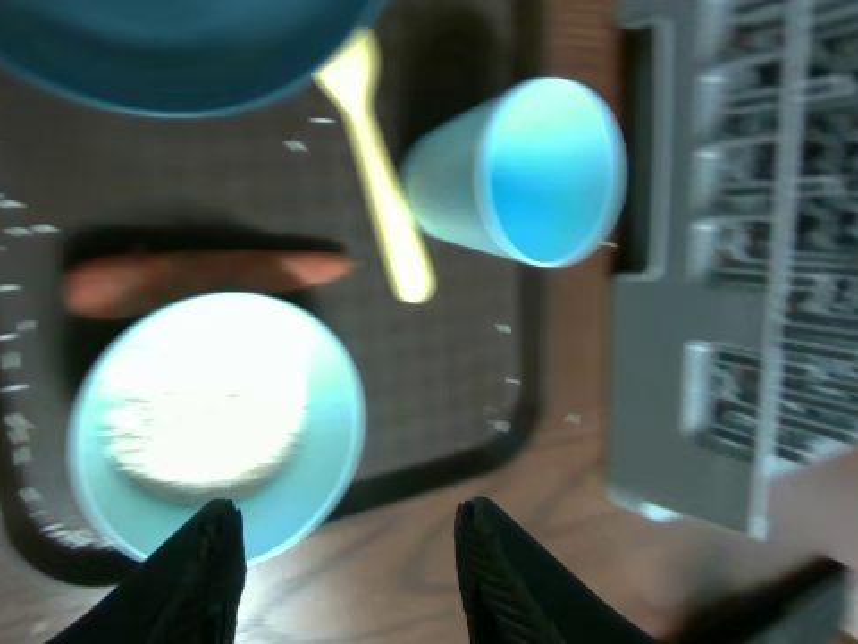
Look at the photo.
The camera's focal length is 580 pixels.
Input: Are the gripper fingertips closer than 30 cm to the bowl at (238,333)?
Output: Yep.
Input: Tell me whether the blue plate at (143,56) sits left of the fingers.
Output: Yep.
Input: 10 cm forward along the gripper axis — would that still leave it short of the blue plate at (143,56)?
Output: Yep.
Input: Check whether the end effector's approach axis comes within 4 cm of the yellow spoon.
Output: Nope.
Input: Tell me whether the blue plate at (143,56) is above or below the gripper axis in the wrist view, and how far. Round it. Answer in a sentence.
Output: According to the wrist camera, the blue plate at (143,56) sits relative to the claw's center line at 7 cm up.
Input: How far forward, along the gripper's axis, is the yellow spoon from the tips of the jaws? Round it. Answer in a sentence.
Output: The gripper's remaining advance to be level with the yellow spoon is 23 cm.
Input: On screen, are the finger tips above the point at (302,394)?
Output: Nope.
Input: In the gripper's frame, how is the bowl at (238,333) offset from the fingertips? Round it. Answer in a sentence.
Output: The TCP reaches the bowl at (238,333) after a tool-frame translation of 5 cm left, 5 cm down and 17 cm forward.
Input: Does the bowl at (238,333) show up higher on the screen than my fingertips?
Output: Yep.
